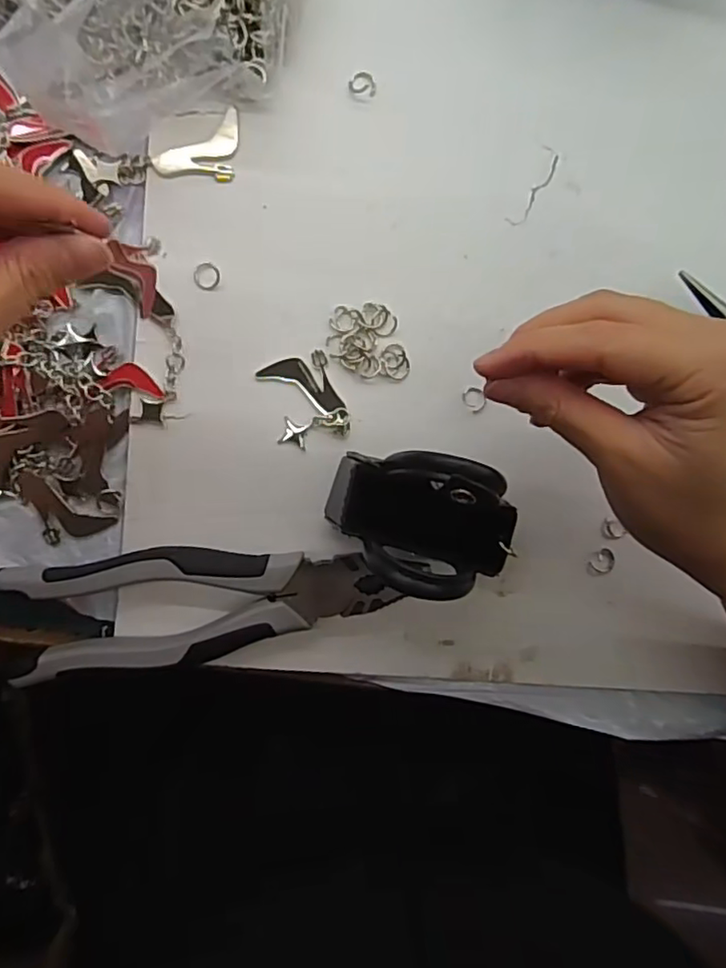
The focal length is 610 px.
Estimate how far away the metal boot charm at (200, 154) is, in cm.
28.7
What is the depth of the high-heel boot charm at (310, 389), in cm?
29.5
